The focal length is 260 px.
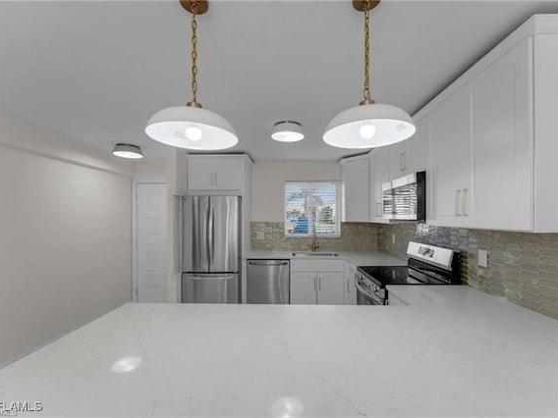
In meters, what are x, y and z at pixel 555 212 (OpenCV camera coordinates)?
(1.17, 0.01, 1.06)

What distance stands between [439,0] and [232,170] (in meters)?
2.94

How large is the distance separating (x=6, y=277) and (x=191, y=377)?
3080mm

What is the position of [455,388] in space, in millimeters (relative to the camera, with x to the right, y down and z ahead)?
(518, 525, 746)

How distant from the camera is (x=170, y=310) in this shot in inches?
55.8

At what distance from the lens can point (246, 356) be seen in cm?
93

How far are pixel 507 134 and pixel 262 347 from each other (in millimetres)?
1459

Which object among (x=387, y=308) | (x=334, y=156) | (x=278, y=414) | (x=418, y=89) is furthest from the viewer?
(x=334, y=156)

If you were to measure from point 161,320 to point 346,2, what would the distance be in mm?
1656

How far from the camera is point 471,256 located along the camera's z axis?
196 centimetres

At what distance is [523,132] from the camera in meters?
1.11

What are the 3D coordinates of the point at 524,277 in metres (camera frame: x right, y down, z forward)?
(1.44, 0.40, 1.48)

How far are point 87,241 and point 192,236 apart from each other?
5.19 feet

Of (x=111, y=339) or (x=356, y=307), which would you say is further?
(x=356, y=307)

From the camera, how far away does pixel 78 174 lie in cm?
358

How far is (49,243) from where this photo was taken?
3.18 meters

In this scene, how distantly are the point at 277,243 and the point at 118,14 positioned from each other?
3.48 meters

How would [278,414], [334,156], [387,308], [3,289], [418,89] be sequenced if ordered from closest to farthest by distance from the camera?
[278,414], [387,308], [418,89], [3,289], [334,156]

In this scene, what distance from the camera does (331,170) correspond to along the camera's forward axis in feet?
14.0

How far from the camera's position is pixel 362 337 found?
1066mm

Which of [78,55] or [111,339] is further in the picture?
[78,55]

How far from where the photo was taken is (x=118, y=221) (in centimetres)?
433

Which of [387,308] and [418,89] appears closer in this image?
[387,308]
